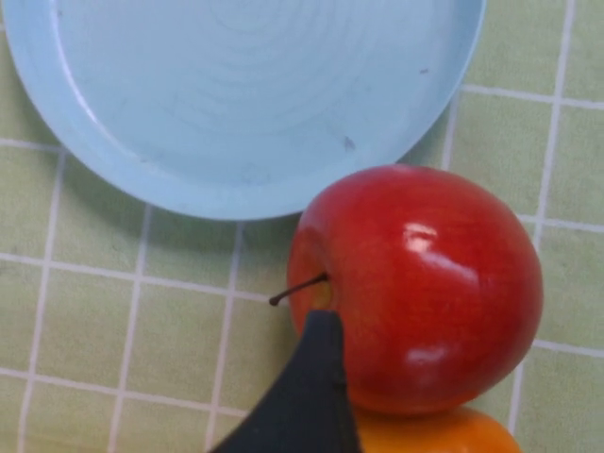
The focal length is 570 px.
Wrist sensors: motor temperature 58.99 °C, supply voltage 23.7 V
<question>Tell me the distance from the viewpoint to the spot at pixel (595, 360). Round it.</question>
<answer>22 centimetres, roughly.</answer>
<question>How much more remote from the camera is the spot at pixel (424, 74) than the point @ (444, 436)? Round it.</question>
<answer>The spot at pixel (424, 74) is 4 centimetres farther back.</answer>
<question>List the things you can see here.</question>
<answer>Red apple, light blue plate, orange object, checked cloth, dark gripper part</answer>
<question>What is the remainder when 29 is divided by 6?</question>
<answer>The remainder is 5, because 6 times 4 is 24 and 29 minus 24 is 5.</answer>
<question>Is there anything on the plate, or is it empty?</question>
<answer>It looks empty</answer>
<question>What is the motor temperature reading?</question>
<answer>The motor temperature is 58.99 °C.</answer>
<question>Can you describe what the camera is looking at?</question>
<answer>A shiny red apple lies on its side on a pale green cloth with a grid of white lines, next to a light blue plate. Something orange is partly visible beneath the apple at the bottom of the view, and a dark, blurry shape, probably part of the gripper, reaches in from the bottom edge.</answer>
